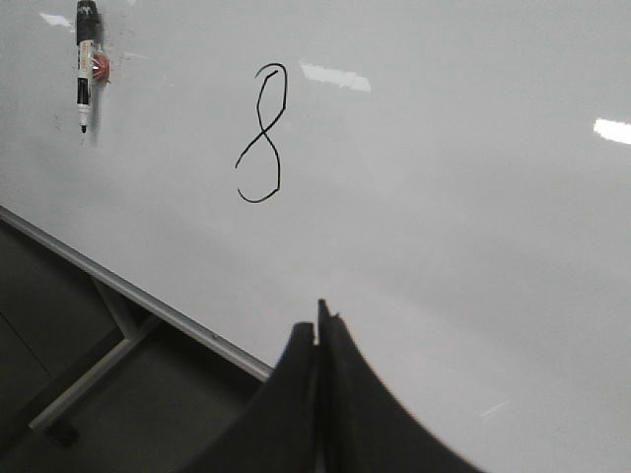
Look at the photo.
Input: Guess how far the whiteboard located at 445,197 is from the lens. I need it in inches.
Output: 14.0 in
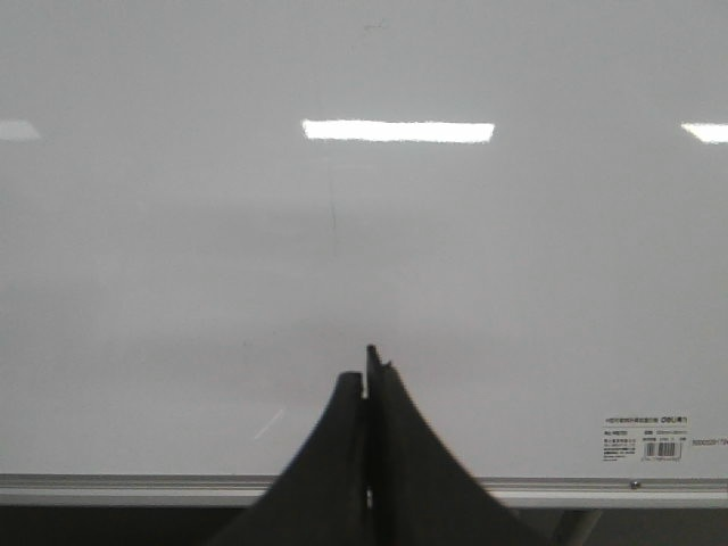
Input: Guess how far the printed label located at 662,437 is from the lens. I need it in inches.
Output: 13.2 in
